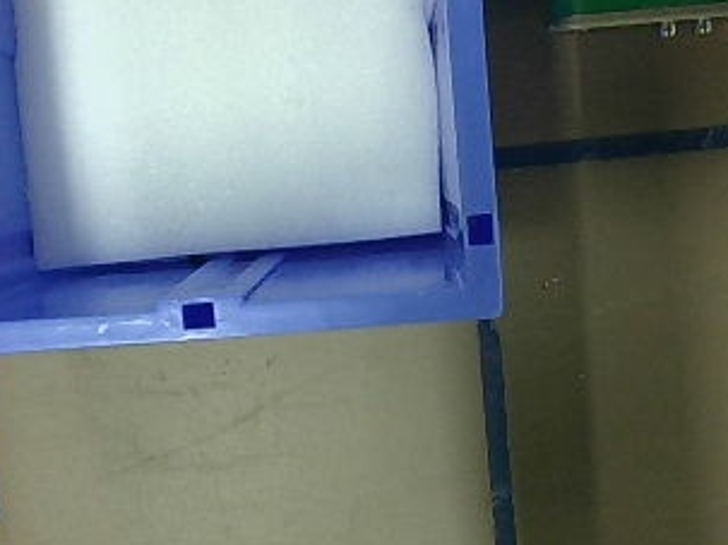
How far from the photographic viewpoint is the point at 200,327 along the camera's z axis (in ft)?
1.375

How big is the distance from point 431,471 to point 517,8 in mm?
241

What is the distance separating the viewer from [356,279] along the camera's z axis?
1.514 feet

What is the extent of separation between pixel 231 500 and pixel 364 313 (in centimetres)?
20.8

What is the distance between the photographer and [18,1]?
0.510 meters

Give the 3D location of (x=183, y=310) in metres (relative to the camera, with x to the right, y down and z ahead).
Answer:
(-0.067, 0.014, 0.418)

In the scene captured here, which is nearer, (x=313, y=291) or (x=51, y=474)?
(x=313, y=291)

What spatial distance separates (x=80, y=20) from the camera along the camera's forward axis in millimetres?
510

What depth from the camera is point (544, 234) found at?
22.21 inches

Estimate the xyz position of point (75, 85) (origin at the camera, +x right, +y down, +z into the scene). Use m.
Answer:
(-0.131, -0.085, 0.514)

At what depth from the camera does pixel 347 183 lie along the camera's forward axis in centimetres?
51.6

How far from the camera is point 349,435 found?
1.909 ft

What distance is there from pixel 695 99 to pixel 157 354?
30.3 cm

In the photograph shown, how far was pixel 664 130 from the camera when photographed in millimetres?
555

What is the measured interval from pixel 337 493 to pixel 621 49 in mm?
271

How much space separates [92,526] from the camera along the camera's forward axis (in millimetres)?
595

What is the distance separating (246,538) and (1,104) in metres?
0.254

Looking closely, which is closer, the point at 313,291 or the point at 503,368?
the point at 313,291

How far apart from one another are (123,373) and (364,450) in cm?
13.2

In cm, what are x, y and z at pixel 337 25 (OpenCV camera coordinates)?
(-1.2, -11.1, 50.6)
